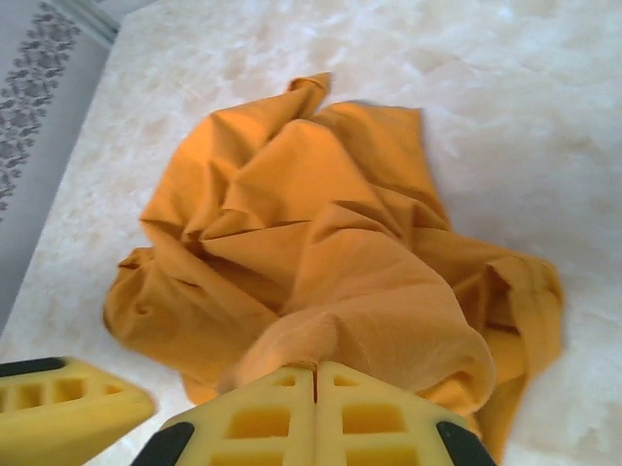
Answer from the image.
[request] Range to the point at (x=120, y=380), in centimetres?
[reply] Maybe 15.0 cm.
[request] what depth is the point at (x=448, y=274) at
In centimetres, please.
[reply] 25.4 cm or so.
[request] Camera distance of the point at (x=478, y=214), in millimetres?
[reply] About 278 mm from the camera.
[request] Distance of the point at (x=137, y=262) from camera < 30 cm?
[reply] No
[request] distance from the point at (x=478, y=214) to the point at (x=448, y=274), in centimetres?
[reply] Straight line: 5.7 cm.
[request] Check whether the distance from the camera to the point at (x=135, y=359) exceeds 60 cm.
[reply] No
